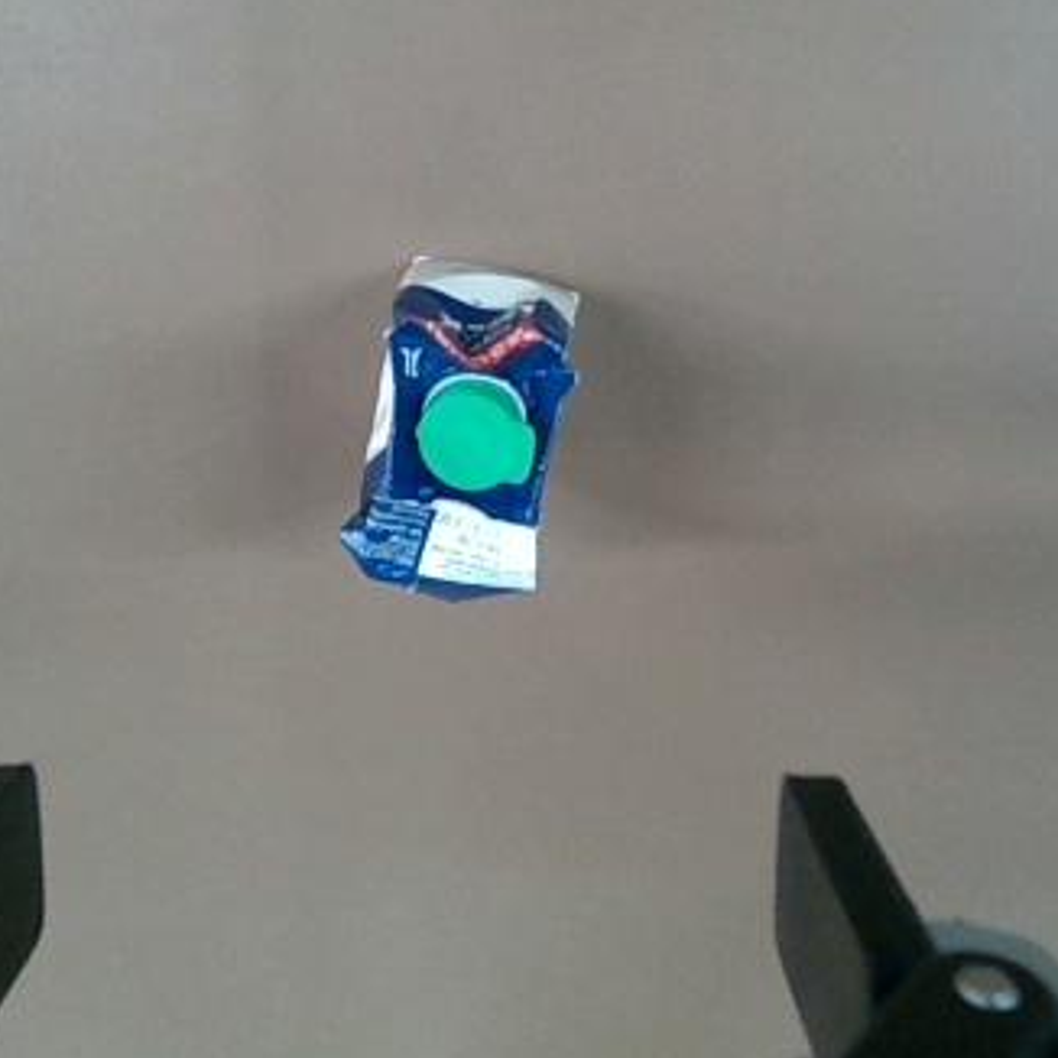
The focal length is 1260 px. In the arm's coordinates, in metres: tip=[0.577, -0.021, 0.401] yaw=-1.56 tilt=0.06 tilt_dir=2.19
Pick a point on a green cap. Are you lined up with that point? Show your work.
Green cap: at (478, 442)
Where the gripper would land: (492, 447)
Gap right in the image ≈ -0.004 m
Gap up in the image ≈ 0.001 m
Image right, in the arm's axes = (cos(yaw), sin(yaw)) = (cos(-1.56), sin(-1.56)) = (0.011, -1.000)
Image up, in the arm's axes = (-sin(yaw), cos(yaw)) = (1.000, 0.011)
Move = gap right × image right + gap up × image up = -0.004 × (0.011, -1.000) + 0.001 × (1.000, 0.011) = (0.001, 0.004) m
Target = tip + move = (0.577, -0.021) + (0.001, 0.004) = (0.578, -0.017) m
Length of the move = √(0.001² + 0.004²) = 0.004 m
Lined up (within 0.02 m)? 0.004 < 0.02, so yes
